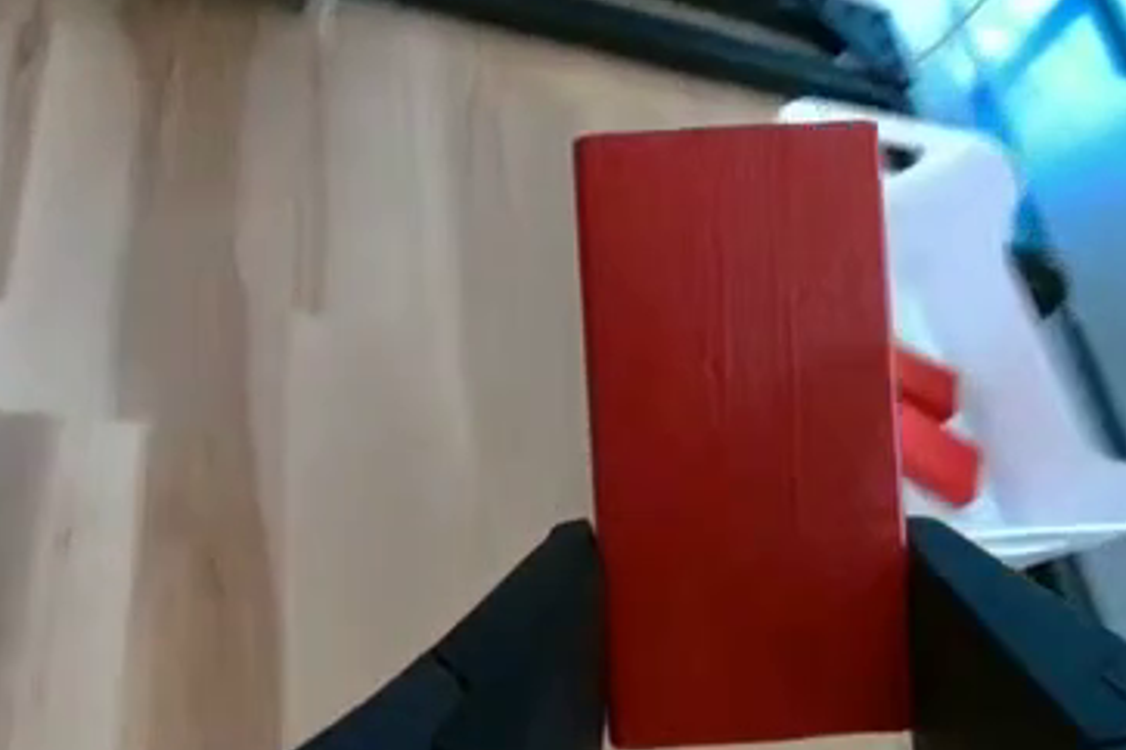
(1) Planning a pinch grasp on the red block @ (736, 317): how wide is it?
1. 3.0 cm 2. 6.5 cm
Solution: 1. 3.0 cm
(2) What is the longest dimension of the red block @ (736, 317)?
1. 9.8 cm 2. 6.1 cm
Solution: 2. 6.1 cm
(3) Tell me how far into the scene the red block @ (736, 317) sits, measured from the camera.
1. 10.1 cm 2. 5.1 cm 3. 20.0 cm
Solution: 1. 10.1 cm
